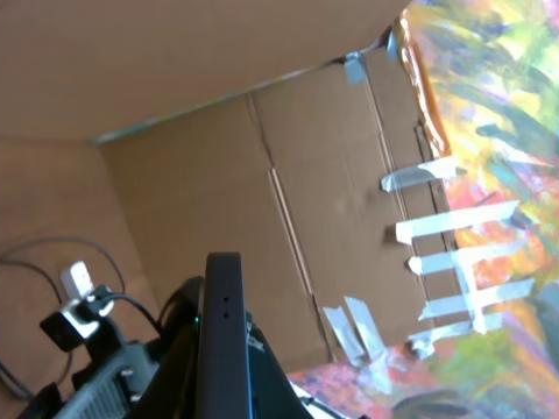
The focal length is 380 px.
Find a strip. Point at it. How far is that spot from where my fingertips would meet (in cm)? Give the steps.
Where the fingertips would meet: at (223, 344), depth: about 9.5 cm
Strip: at (460, 219), depth: about 100.0 cm
Forward = object depth - fingertip depth = 100.0 - 9.5 = 90.5 cm
Right of the fingertips: about 62.2 cm
Down from the fingertips: about -0.9 cm
Straight-line distance = sqrt(forward^2 + right^2 + down^2) = sqrt(90.5^2 + 62.2^2 + (-0.9)^2) = 109.8 cm
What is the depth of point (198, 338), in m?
0.08
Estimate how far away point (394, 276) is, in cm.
103.8
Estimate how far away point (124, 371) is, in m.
0.31
